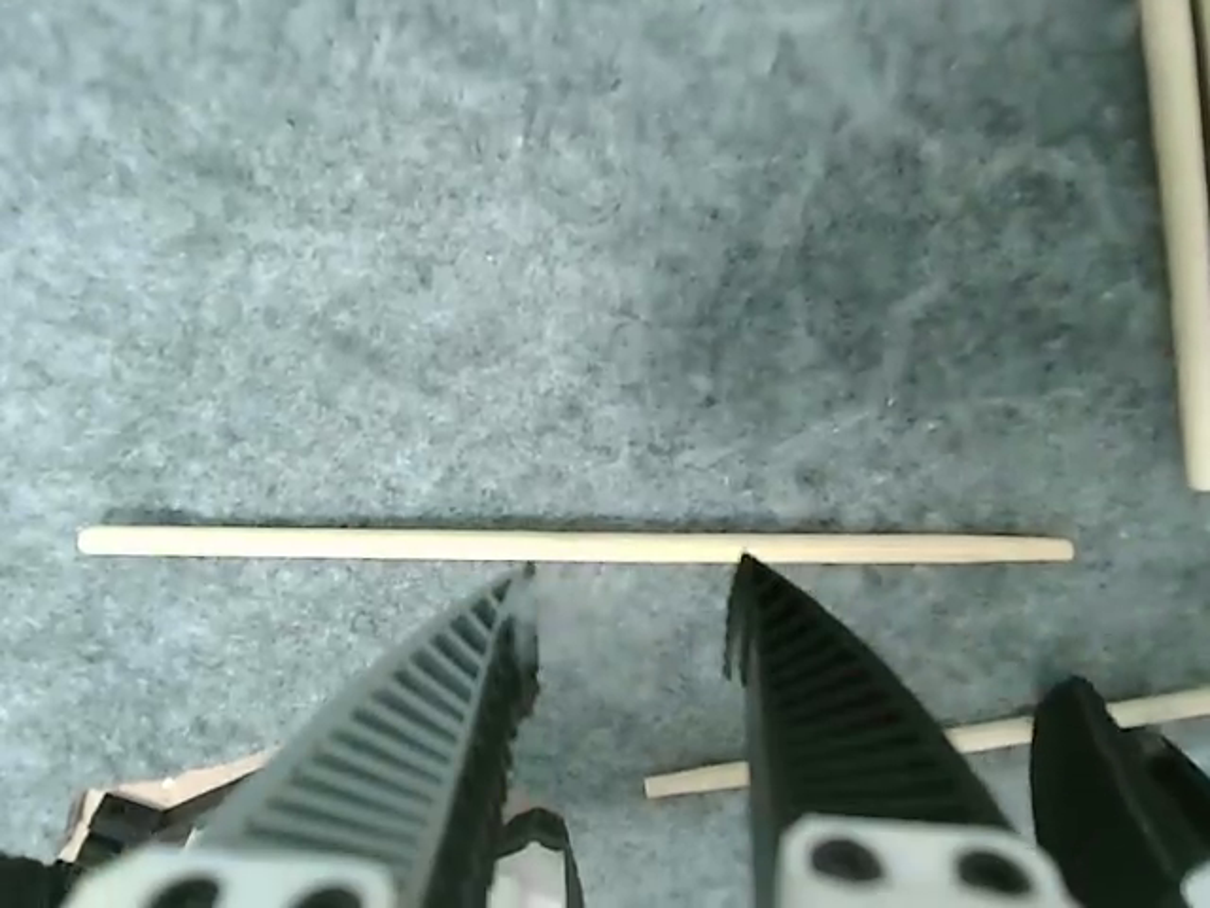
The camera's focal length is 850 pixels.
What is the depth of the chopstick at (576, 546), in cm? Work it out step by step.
Real size ≈ 20.0 cm
Endpoints: (78, 541), (1072, 551)
Size in the image = √((1072 − 78)² + (551 − 541)²) = 994 px
Depth = focal length × real size ÷ size in the image = 850 × 20.0 ÷ 994 = 17.1 cm
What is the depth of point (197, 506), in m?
0.170
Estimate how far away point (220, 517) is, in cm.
17.1
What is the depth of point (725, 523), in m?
0.171
